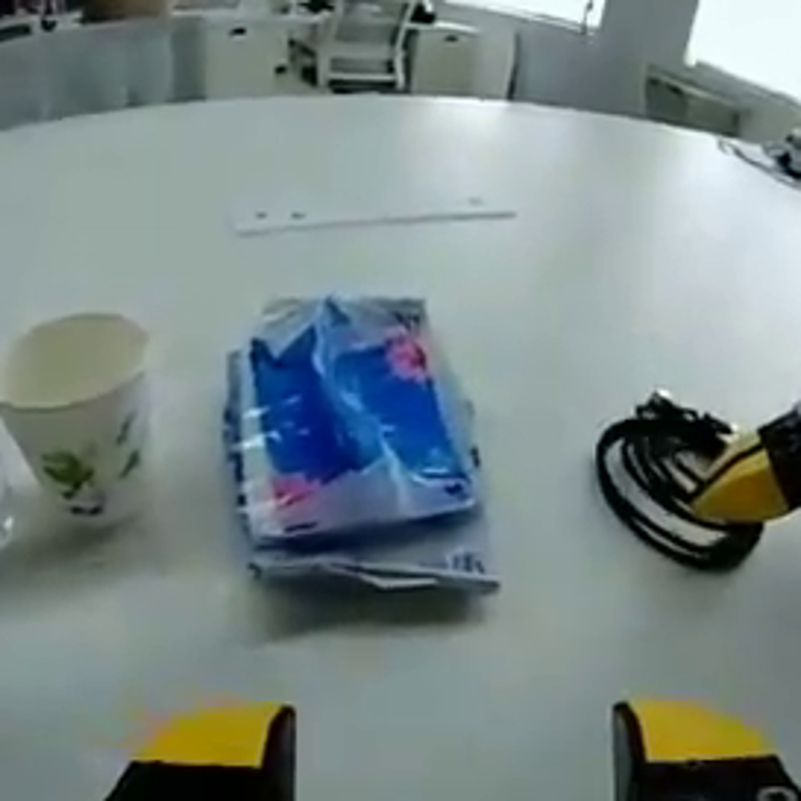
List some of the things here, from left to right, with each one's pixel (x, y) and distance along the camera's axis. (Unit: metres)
1. white office chair: [95, 68], 0.805 m
2. blue tissue pack: [350, 447], 0.260 m

